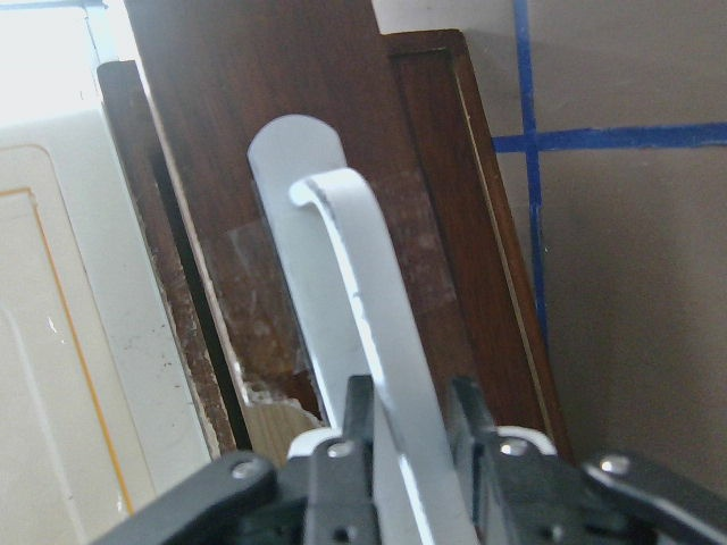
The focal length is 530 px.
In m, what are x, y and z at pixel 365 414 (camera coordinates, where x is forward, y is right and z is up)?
(0.129, -0.002, -0.035)

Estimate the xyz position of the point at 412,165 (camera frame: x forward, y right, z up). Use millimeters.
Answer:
(180, 14, 36)

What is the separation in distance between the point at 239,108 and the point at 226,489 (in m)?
0.110

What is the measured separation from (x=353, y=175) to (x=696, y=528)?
10.4cm

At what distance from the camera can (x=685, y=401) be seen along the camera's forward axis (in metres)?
0.258

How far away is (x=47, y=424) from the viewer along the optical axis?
0.761 feet

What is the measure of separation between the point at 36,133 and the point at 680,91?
276 mm

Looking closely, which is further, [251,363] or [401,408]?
[251,363]

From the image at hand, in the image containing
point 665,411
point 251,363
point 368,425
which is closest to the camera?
point 368,425

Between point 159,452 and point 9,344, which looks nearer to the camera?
point 9,344

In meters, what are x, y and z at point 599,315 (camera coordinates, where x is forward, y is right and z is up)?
(0.292, 0.124, -0.025)

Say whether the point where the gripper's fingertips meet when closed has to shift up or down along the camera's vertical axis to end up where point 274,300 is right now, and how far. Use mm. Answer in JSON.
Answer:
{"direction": "up", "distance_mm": 30}

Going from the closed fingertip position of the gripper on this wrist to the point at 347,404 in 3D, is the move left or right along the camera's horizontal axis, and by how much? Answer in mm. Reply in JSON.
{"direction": "left", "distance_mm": 18}

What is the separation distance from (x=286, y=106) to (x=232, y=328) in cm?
7.0

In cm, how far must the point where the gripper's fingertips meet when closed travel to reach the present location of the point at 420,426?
2.6

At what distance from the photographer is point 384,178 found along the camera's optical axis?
0.568 ft

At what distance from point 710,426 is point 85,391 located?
28.9 cm

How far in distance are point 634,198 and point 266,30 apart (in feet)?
0.601

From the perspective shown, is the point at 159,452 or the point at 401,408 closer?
the point at 401,408

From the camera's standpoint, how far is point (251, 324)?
6.16 inches

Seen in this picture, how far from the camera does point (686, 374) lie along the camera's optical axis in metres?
0.253

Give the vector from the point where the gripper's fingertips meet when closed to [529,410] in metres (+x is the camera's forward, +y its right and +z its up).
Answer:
(0.168, 0.085, -0.048)

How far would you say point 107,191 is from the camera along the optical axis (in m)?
0.243

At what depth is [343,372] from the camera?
149 millimetres

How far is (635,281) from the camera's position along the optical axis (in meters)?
0.265

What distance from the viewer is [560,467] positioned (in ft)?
0.348

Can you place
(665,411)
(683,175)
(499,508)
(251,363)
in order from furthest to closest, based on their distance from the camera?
(665,411), (683,175), (251,363), (499,508)
